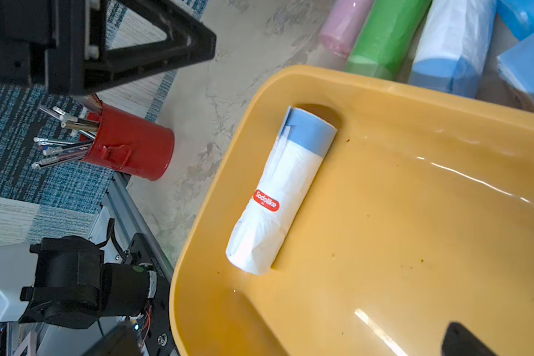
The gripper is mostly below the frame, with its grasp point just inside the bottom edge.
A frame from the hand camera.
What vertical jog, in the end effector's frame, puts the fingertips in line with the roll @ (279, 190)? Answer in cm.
down by 5.9 centimetres
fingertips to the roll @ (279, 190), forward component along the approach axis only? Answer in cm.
18.1 centimetres
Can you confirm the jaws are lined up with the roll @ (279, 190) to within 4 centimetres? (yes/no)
no
